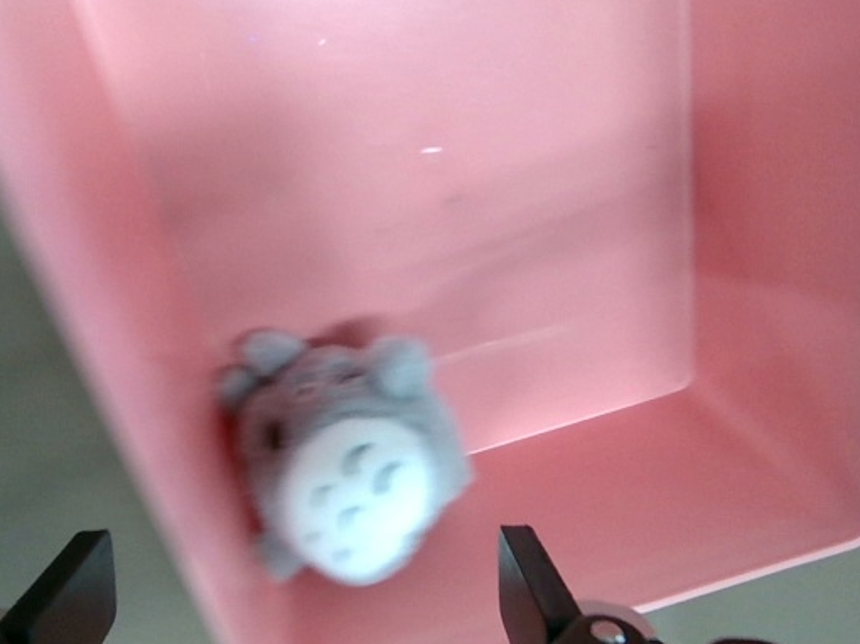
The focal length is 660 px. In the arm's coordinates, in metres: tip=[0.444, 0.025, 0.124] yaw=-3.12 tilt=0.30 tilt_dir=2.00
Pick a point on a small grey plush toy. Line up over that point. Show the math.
Small grey plush toy: at (354, 459)
Spot straight below the gripper: (284, 339)
Offset right in the picture: about 0.022 m
Offset up in the picture: about -0.020 m
Picture right, in the arm's axes = (cos(yaw), sin(yaw)) = (cos(-3.12), sin(-3.12)) = (-1.000, -0.022)
Picture up, in the arm's axes = (-sin(yaw), cos(yaw)) = (0.022, -1.000)
Move = offset right * picture right + offset up * picture up = 0.022 * (-1.000, -0.022) + (-0.020) * (0.022, -1.000) = (-0.022, 0.020) m
Goal = tip + move = (0.444, 0.025) + (-0.022, 0.020) = (0.422, 0.045) m
Distance to move = sqrt((-0.022)^2 + 0.020^2) = 0.030 m
Lined up to begin with (within 0.02 m)? 0.030 >= 0.02, so no
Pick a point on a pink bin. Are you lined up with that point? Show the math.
Pink bin: at (557, 137)
Spot straight below the gripper: (284, 339)
Offset right in the picture: about 0.115 m
Offset up in the picture: about 0.077 m
Picture right, in the arm's axes = (cos(yaw), sin(yaw)) = (cos(-3.12), sin(-3.12)) = (-1.000, -0.022)
Picture up, in the arm's axes = (-sin(yaw), cos(yaw)) = (0.022, -1.000)
Move = offset right * picture right + offset up * picture up = 0.115 * (-1.000, -0.022) + 0.077 * (0.022, -1.000) = (-0.113, -0.080) m
Goal = tip + move = (0.444, 0.025) + (-0.113, -0.080) = (0.331, -0.055) m
Distance to move = sqrt((-0.113)^2 + (-0.080)^2) = 0.138 m
Lined up (within 0.02 m)? 0.138 >= 0.02, so no
